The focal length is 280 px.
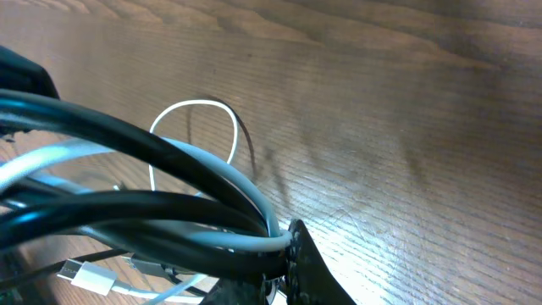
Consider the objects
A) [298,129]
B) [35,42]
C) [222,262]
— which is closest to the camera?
[222,262]

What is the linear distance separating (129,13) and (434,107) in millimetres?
331

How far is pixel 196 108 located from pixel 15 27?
0.50 m

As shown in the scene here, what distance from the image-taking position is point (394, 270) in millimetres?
159

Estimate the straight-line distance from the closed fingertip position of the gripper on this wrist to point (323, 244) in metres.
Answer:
0.10

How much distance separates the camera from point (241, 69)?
22.7 cm

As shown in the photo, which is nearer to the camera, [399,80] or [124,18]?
[399,80]

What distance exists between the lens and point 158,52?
28.4cm

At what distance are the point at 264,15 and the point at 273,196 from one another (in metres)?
0.14

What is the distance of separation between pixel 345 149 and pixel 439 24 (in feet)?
0.29

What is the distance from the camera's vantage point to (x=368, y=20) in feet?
0.58

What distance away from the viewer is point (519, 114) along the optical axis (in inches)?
5.36

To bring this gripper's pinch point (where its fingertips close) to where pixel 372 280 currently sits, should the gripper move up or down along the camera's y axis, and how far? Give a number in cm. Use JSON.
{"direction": "down", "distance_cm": 4.3}

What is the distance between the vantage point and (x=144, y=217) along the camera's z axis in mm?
71

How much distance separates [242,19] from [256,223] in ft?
0.63

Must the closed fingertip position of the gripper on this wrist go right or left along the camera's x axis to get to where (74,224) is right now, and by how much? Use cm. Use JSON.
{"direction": "left", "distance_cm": 4.5}

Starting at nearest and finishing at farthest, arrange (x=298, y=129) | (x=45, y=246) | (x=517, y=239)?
1. (x=517, y=239)
2. (x=298, y=129)
3. (x=45, y=246)

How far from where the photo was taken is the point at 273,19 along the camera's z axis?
21.5 cm

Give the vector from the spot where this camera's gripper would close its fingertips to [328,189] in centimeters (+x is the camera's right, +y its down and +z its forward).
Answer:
(4.0, -1.0, 8.8)

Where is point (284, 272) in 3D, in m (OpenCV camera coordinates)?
(0.004, 0.031, 0.070)

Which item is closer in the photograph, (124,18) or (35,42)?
(124,18)

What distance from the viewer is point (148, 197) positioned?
7.3 cm

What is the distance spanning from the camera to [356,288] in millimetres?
168

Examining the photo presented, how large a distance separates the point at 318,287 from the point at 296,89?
0.16 metres

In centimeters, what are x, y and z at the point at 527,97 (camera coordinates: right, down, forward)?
(12.8, -2.7, 13.5)

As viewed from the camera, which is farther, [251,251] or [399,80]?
[399,80]

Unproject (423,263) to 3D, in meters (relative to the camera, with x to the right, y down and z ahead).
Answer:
(0.087, 0.062, 0.152)
